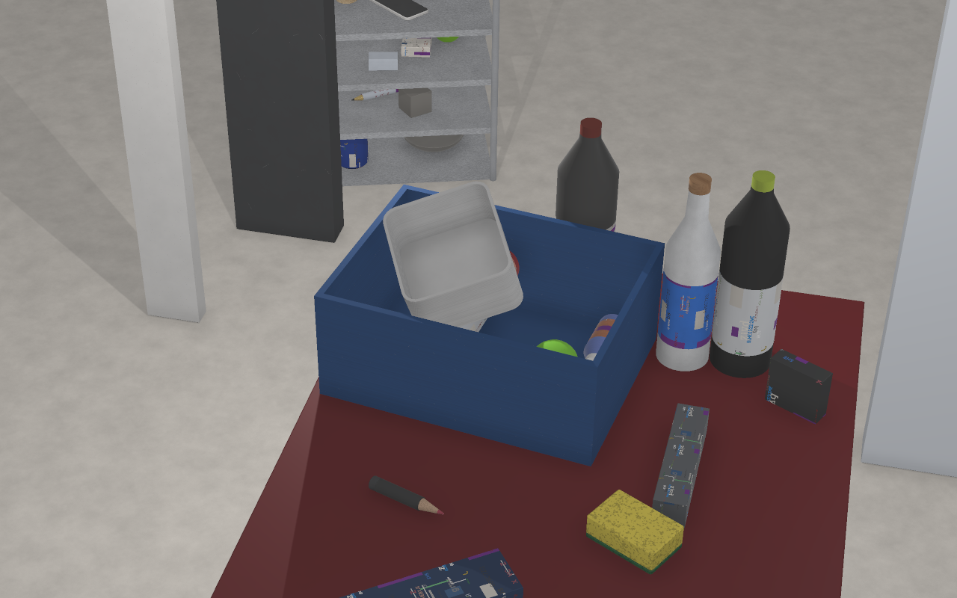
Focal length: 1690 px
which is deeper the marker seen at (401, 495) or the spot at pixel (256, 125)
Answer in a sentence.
Of the pair the marker seen at (401, 495) and the spot at pixel (256, 125), the one farther out is the spot at pixel (256, 125).
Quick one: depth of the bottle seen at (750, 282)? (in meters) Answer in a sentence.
From where the picture was taken, the bottle seen at (750, 282) is about 2.31 meters away.
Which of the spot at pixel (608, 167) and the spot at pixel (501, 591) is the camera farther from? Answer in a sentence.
Between the spot at pixel (608, 167) and the spot at pixel (501, 591), the greater distance from the camera belongs to the spot at pixel (608, 167).
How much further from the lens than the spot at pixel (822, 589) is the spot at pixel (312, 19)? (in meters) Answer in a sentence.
Subtracting the depth of the spot at pixel (822, 589) from that of the spot at pixel (312, 19) gives 1.61 meters.
